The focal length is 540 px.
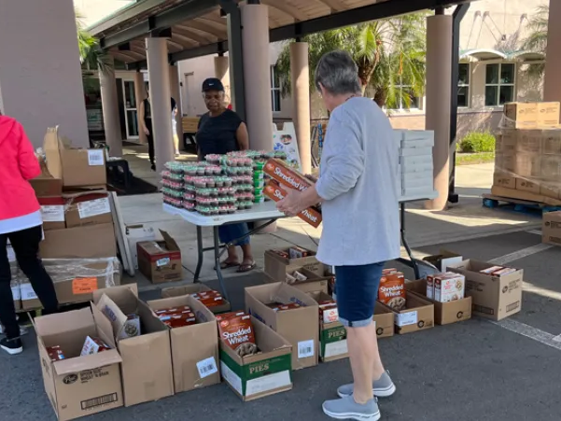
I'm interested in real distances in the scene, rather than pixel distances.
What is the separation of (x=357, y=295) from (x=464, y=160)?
1241 cm

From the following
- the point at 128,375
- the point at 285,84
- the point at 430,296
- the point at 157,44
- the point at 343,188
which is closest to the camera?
the point at 343,188

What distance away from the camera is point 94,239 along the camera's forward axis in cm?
447

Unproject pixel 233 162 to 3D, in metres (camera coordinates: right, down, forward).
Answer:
(-0.38, -0.38, 4.30)

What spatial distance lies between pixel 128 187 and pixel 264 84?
5.35 m

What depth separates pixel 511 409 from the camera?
2982 millimetres

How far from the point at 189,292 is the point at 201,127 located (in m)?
1.89

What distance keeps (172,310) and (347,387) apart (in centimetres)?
132

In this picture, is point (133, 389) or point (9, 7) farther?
point (9, 7)

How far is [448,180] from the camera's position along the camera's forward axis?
8366 millimetres

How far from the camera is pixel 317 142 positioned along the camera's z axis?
13.1 m

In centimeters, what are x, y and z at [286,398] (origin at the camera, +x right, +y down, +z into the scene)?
(3, 110, 313)

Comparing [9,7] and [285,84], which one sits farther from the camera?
[285,84]

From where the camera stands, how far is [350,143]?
249 centimetres

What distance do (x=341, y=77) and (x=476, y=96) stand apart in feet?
55.5

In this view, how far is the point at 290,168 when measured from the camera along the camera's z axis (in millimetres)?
3229

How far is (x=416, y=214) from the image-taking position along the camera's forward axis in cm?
812

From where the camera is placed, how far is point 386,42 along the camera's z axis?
15121 millimetres

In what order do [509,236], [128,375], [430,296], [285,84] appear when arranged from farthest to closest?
[285,84]
[509,236]
[430,296]
[128,375]

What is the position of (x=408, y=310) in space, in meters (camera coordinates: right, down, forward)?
(0.94, 0.73, 3.94)

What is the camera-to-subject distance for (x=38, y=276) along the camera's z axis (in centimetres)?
385

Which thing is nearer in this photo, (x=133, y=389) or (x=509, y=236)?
(x=133, y=389)

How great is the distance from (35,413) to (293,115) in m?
8.88
